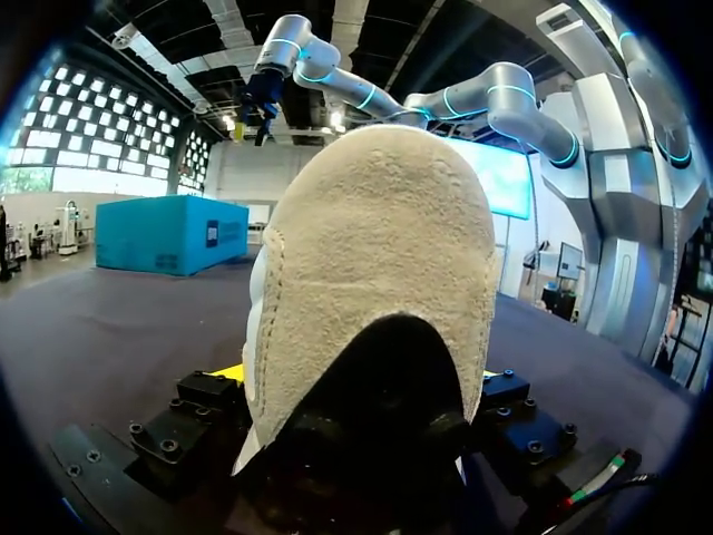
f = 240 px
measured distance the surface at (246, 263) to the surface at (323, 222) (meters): 0.51
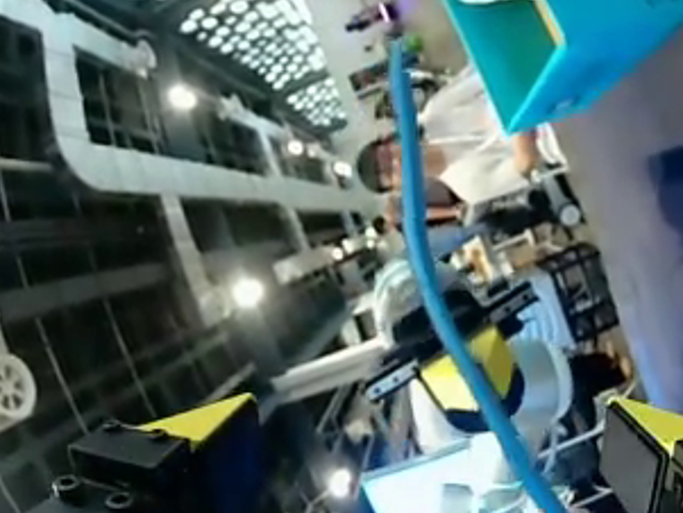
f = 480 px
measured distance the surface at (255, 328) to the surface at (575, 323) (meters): 5.01
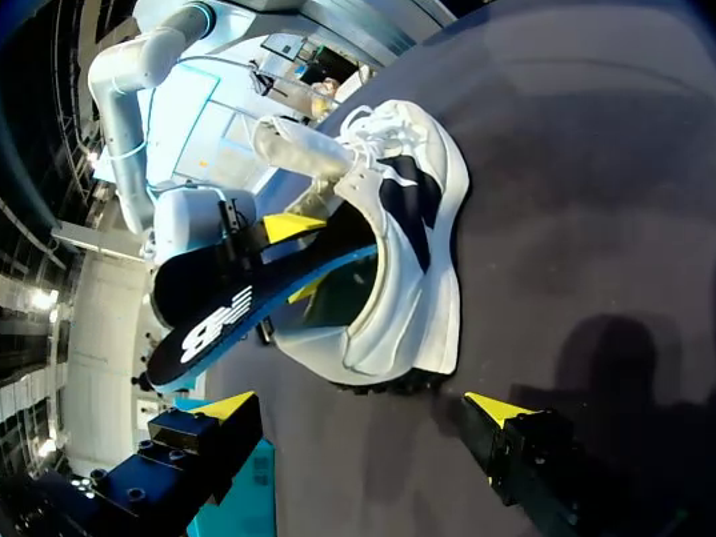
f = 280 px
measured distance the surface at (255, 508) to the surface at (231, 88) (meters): 3.59
